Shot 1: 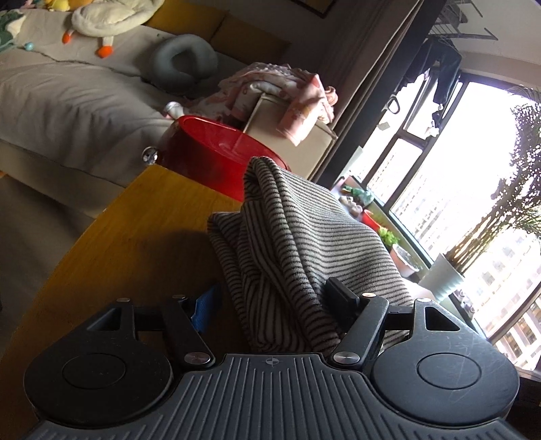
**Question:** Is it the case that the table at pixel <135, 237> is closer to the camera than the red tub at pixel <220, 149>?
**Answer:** Yep

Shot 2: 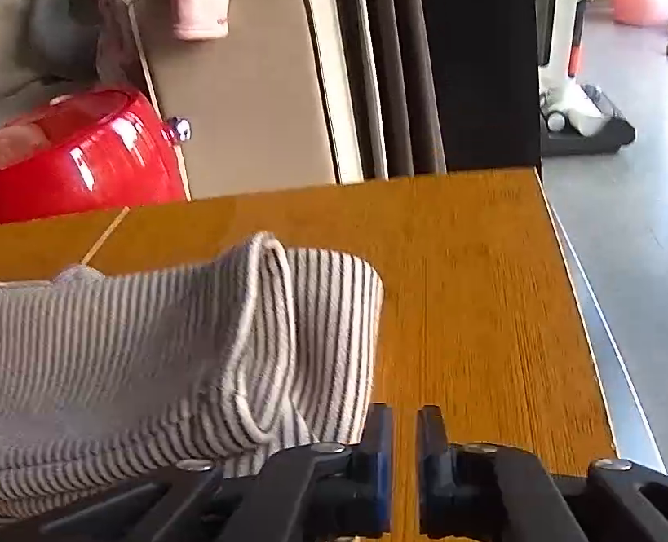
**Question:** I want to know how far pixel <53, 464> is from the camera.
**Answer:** Around 6.7 inches

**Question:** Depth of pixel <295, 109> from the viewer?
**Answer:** Around 30.2 inches

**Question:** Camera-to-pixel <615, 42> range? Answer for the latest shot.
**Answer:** Around 99.0 inches

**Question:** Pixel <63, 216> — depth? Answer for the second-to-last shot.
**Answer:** Around 27.0 inches

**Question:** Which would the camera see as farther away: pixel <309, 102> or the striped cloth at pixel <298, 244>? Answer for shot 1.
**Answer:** Pixel <309, 102>

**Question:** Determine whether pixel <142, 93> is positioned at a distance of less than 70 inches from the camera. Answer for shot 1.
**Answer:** Yep

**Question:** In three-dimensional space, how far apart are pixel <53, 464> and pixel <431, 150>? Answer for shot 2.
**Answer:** Around 37.2 inches

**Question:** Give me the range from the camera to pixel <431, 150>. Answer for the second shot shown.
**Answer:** Around 40.9 inches

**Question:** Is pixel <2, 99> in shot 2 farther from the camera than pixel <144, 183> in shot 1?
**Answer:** Yep

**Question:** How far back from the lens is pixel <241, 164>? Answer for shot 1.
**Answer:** Around 13.8 inches

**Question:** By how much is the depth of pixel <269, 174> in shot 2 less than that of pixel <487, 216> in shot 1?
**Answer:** 22.3 inches

